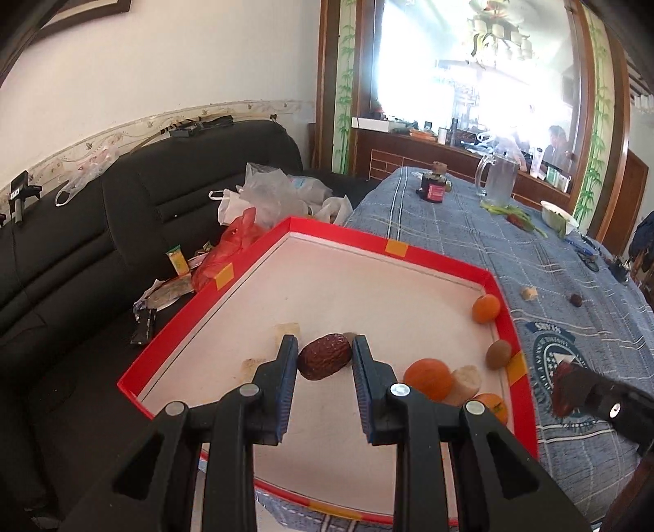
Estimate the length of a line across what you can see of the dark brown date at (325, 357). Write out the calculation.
Real size ≈ 1.9 cm
Edge pixels: (316, 339), (333, 374)
Size in the image = √((333 - 316)² + (374 - 339)²) = 39 px
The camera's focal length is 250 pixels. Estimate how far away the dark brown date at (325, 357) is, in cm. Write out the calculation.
Depth = focal length · real size / size in the image = 250 · 1.9 / 39 = 12.2 cm
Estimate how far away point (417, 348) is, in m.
0.19
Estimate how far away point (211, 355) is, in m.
0.16
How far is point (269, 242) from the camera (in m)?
0.27
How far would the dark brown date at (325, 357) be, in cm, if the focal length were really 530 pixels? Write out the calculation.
Depth = focal length · real size / size in the image = 530 · 1.9 / 39 = 25.8 cm
